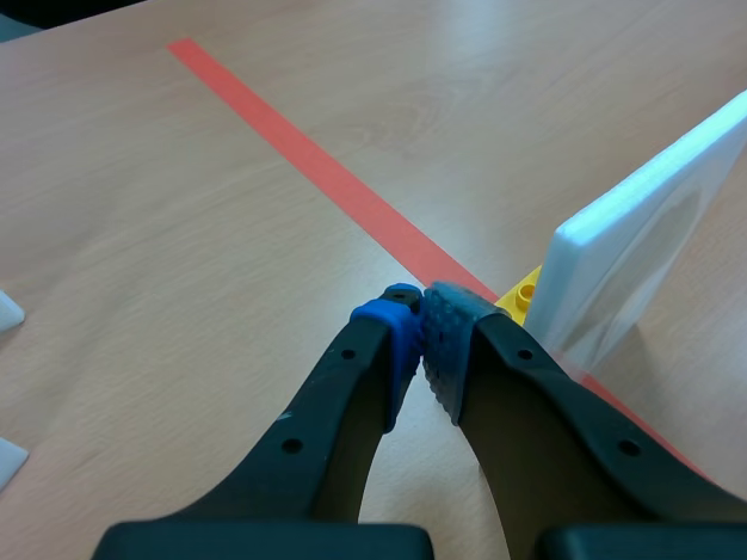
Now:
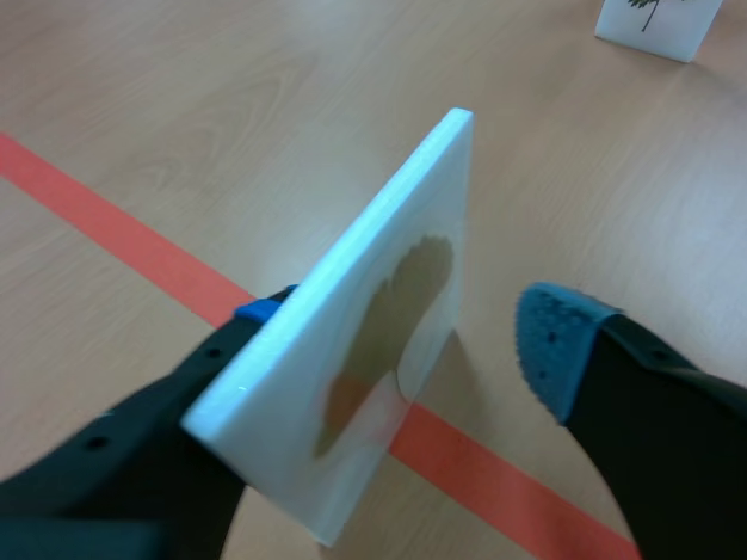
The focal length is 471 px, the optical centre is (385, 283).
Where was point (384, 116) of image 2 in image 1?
[579, 127]
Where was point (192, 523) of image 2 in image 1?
[486, 357]
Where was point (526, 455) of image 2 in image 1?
[701, 452]
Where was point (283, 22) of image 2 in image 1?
[488, 33]
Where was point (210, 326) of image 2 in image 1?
[402, 266]
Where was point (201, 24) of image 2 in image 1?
[413, 23]
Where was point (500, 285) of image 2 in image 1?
[685, 295]
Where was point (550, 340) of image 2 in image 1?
on the gripper
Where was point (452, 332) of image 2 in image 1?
[632, 324]
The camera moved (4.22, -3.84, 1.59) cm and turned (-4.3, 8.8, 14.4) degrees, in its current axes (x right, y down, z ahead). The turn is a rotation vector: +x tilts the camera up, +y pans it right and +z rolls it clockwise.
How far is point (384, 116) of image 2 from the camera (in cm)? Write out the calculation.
Same point in image 1: (579, 127)
Lens distortion: small
With the camera's turn undone = (579, 127) rotated by (4.3, -8.8, -14.4) degrees = (456, 60)
Disparity in x = 456 - 384 = 72 px
Pixels from centre = 456 - 385 = 71 px
Depth = (focal length · move right - pixels from centre · move ahead) / disparity = (471 · 4.22 - 71 · 1.59) / 72 = (1987.62 - 112.89) / 72 = 1874.73 / 72 = 26.0 cm
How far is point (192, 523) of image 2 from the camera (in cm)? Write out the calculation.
Same point in image 1: (486, 357)
Lens distortion: small
With the camera's turn undone = (486, 357) rotated by (4.3, -8.8, -14.4) degrees = (423, 303)
Disparity in x = 423 - 192 = 231 px
Pixels from centre = 423 - 385 = 38 px
Depth = (focal length · move right - pixels from centre · move ahead) / disparity = (471 · 4.22 - 38 · 1.59) / 231 = (1987.62 - 60.42) / 231 = 1927.2 / 231 = 8.3 cm
